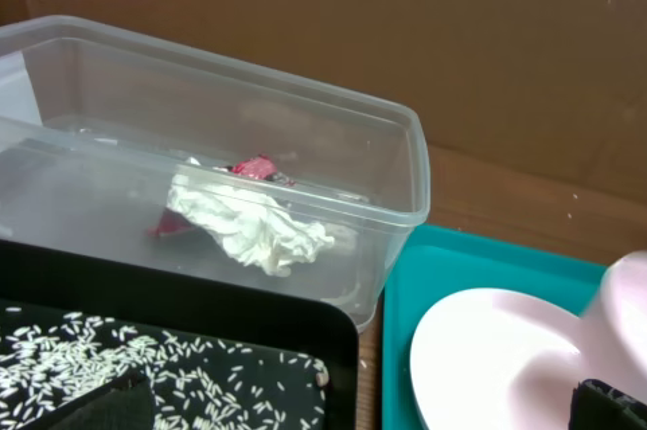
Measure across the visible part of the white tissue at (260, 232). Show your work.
Actual size ≈ 9.2 cm
Edge pixels: (172, 186), (313, 260)
Size in the image = sqrt((313 - 172)^2 + (260 - 186)^2) = 159 px
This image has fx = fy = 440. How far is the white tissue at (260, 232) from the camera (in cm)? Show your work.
Depth = focal length * actual size / size in the image = 440 * 9.2 / 159 = 25.5 cm
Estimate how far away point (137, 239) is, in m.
0.278
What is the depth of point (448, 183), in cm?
53.4
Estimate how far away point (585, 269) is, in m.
0.431
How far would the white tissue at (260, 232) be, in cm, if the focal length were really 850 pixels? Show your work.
Depth = focal length * actual size / size in the image = 850 * 9.2 / 159 = 49.2 cm
